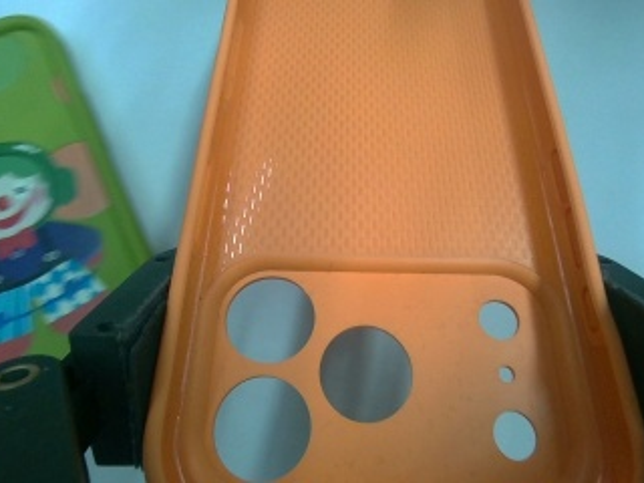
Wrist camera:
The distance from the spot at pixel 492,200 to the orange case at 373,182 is 2.4 centimeters.
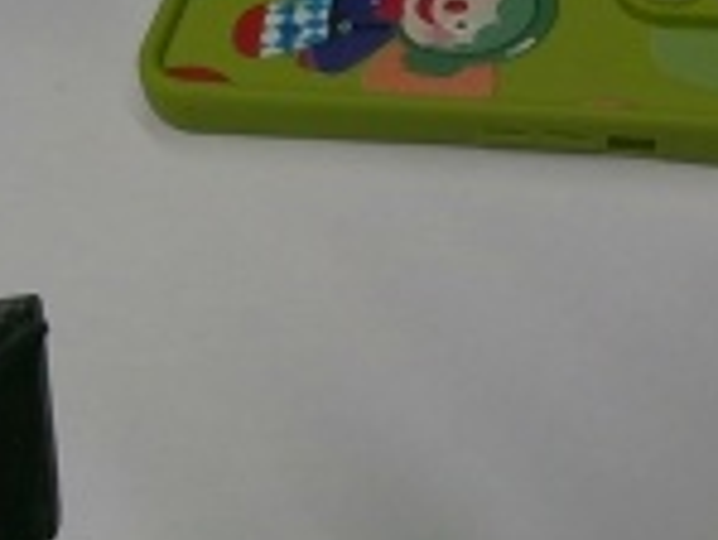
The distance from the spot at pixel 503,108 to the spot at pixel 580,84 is 1.9 centimeters.
